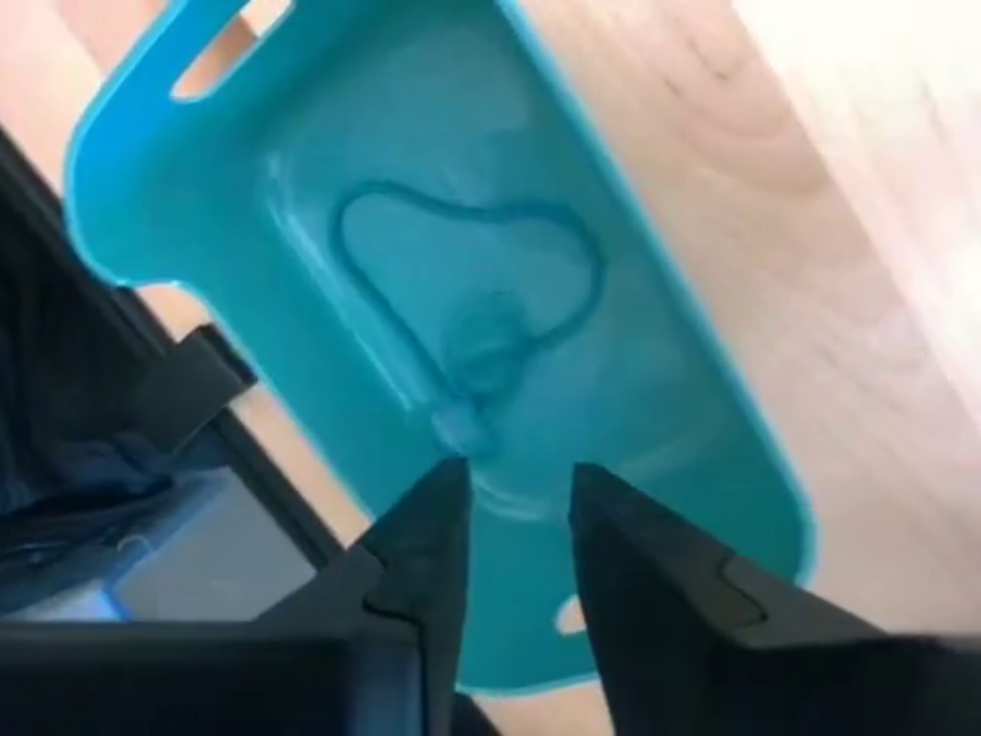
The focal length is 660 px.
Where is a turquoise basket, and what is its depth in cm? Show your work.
Pixel: (381, 201)
Edge pixels: (291, 412), (635, 199)
Size in the image = √((635 - 291)² + (412 - 199)²) = 405 px
Actual size ≈ 10.0 cm
Distance from the camera = focal length · actual size / size in the image = 660 · 10.0 / 405 = 16.3 cm
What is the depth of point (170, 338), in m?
0.22
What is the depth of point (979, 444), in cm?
15.7
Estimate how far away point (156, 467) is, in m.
0.67
